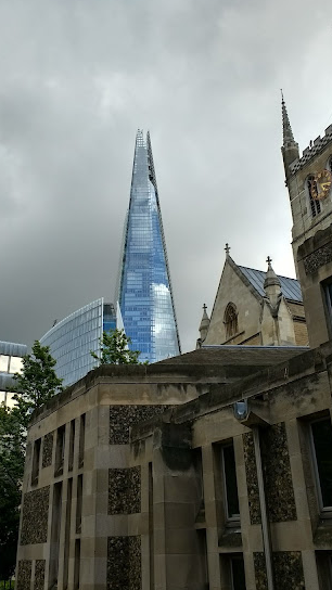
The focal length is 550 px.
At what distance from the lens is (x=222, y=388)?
11260mm

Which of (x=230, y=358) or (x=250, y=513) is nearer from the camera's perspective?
(x=250, y=513)

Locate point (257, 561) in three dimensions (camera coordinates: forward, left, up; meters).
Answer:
(9.29, -1.56, -4.52)

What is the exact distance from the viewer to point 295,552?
8.69 m

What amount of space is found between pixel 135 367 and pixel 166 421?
7.22ft

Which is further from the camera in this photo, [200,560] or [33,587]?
[33,587]

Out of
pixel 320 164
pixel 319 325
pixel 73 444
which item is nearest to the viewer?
pixel 319 325

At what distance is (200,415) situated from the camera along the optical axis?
11711 millimetres

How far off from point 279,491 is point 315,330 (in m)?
3.66

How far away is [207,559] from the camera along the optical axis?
10.8 m

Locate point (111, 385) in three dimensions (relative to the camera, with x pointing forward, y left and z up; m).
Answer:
(14.62, 1.46, -2.42)

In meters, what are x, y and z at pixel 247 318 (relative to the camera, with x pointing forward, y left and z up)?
(36.76, -5.46, -1.57)

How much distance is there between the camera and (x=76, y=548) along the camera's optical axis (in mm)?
14486

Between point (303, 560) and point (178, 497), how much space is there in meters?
3.38

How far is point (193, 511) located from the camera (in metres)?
11.3

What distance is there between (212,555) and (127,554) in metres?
3.40

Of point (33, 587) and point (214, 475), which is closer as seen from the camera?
point (214, 475)

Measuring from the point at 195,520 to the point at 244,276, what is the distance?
28177 millimetres

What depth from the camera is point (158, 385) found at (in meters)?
14.7

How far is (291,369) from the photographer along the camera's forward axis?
976 cm

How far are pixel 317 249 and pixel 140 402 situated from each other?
6.10m

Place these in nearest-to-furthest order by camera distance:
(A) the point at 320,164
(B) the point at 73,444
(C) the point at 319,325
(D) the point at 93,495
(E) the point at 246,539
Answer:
(E) the point at 246,539, (C) the point at 319,325, (D) the point at 93,495, (B) the point at 73,444, (A) the point at 320,164

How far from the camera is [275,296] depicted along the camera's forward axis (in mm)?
34490
